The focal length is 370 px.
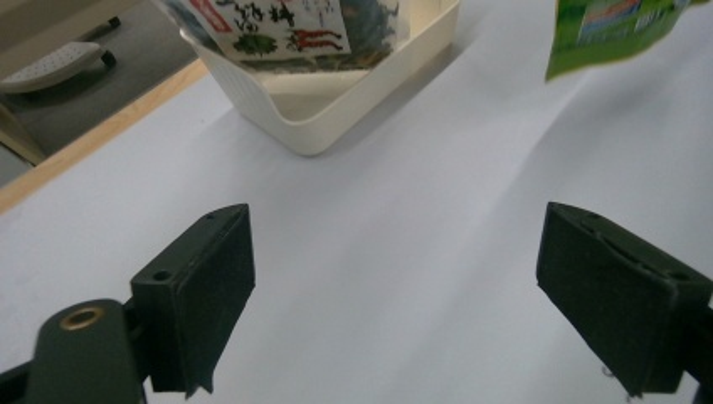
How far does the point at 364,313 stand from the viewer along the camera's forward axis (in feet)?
0.789

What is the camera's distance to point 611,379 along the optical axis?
201mm

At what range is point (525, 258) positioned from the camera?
0.245 meters

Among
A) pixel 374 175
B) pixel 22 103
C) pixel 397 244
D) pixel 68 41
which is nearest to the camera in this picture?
pixel 397 244

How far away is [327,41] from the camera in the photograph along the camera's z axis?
0.266 metres

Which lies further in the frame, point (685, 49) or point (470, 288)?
point (685, 49)

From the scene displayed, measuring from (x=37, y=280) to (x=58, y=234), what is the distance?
1.66 inches

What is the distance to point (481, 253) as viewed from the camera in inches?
9.91

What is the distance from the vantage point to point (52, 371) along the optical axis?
0.168ft

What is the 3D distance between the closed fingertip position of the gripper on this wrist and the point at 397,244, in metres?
0.154

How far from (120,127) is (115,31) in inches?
67.17

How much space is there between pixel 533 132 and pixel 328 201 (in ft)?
0.588

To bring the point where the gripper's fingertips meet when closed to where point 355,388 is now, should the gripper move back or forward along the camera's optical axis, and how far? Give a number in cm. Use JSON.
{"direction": "forward", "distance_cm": 10.4}

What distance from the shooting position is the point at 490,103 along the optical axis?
32.7 cm

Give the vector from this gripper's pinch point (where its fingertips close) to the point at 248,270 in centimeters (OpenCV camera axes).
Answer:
(-3.8, 1.0, -1.8)

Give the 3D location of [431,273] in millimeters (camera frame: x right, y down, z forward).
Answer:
(51, 49, 249)

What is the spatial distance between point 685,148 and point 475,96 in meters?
0.162

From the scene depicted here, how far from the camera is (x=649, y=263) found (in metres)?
0.066

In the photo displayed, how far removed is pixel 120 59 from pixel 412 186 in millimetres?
1759

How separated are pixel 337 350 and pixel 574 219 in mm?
182

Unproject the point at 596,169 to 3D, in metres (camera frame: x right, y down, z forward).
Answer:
(0.181, -0.025, 0.274)

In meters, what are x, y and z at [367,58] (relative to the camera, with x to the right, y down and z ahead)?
(0.009, -0.118, 0.298)

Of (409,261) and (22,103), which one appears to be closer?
(409,261)

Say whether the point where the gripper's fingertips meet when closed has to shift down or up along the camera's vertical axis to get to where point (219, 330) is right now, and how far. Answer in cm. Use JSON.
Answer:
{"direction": "down", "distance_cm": 2.1}

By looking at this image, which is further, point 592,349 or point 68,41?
point 68,41

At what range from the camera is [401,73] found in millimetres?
334

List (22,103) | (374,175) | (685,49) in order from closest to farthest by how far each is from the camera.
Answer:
1. (374,175)
2. (685,49)
3. (22,103)
